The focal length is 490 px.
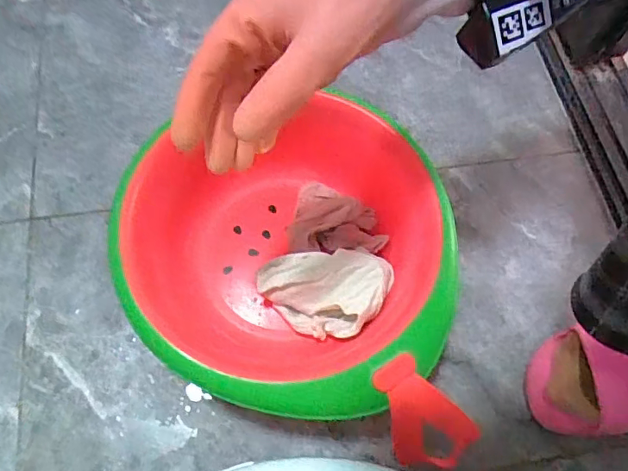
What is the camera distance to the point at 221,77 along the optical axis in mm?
264

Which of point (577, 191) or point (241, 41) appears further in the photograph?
point (577, 191)

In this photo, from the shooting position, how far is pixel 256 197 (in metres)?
0.506

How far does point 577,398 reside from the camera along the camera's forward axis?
1.392 feet

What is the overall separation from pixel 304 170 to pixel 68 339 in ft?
0.909

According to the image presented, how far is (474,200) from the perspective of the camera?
1.752ft

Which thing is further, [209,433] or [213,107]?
[209,433]

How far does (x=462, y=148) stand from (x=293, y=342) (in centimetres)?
29.2

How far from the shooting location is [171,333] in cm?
36.8

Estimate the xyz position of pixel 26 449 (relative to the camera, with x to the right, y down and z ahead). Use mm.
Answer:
(-243, 180, 416)

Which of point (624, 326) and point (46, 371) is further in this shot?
point (46, 371)

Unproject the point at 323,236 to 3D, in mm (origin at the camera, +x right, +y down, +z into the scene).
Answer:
(10, 1, 488)

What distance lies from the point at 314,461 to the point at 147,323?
0.159 m

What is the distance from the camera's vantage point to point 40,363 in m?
0.442

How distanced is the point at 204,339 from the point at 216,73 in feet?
0.849

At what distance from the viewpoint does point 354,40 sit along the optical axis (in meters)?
0.245

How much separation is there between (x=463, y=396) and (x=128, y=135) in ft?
1.423

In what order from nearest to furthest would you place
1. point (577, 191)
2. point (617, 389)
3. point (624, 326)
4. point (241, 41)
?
1. point (241, 41)
2. point (624, 326)
3. point (617, 389)
4. point (577, 191)

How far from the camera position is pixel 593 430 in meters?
0.429

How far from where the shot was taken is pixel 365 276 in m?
0.431

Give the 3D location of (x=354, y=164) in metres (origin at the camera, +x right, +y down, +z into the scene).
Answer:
(0.041, -0.071, 0.491)

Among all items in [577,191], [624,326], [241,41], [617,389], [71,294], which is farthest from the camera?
[577,191]

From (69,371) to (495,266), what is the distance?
1.379ft
